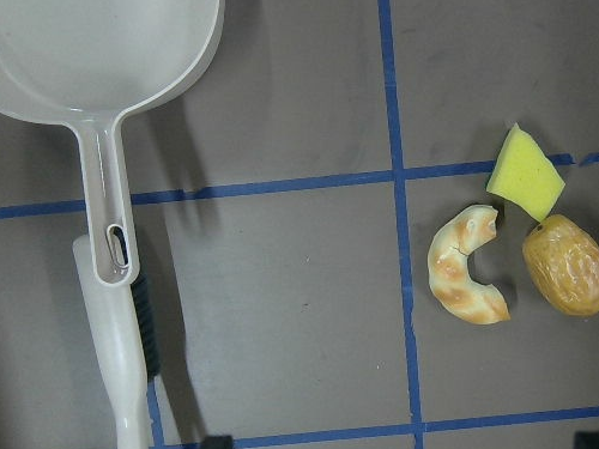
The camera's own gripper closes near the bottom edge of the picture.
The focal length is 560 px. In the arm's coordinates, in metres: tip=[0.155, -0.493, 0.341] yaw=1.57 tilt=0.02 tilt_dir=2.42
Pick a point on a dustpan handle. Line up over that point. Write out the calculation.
Dustpan handle: pixel (103, 170)
Where the gripper would land: (372, 277)
Offset right in the picture ≈ -0.200 m
Offset up in the picture ≈ 0.098 m
Picture right, in the arm's axes = (cos(yaw), sin(yaw)) = (cos(1.57), sin(1.57)) = (0.001, 1.000)
Picture up, in the arm's axes = (-sin(yaw), cos(yaw)) = (-1.000, 0.001)
Move = offset right * picture right + offset up * picture up = -0.200 * (0.001, 1.000) + 0.098 * (-1.000, 0.001) = (-0.098, -0.200) m
New position = tip + move = (0.155, -0.493) + (-0.098, -0.200) = (0.057, -0.693) m
Distance to move = sqrt((-0.098)^2 + (-0.200)^2) = 0.223 m
Lined up already (within 0.02 m)? 0.223 >= 0.02, so no
